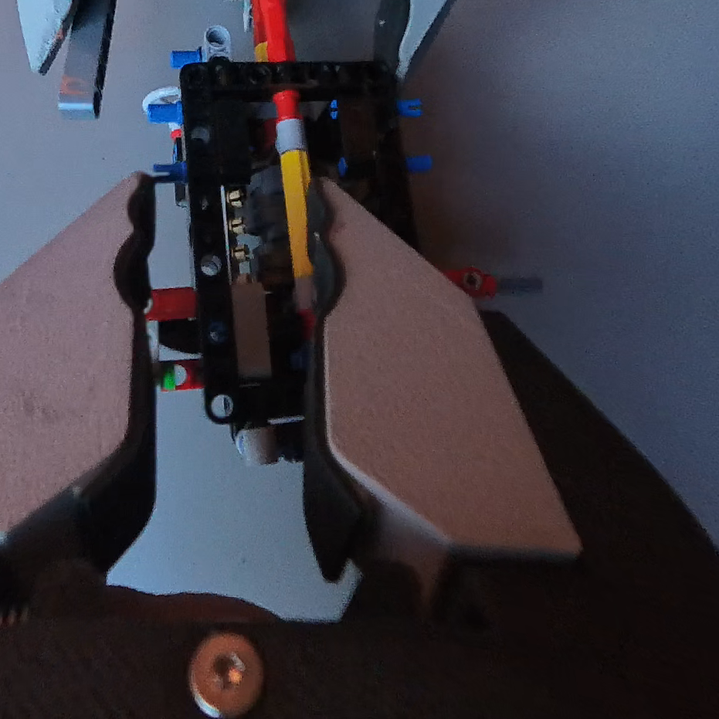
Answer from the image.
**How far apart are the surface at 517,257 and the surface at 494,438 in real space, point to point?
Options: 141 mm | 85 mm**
141 mm

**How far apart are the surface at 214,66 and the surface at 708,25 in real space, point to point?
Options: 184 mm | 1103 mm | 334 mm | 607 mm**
184 mm

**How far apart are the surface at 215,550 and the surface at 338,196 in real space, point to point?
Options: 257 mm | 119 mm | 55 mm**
119 mm

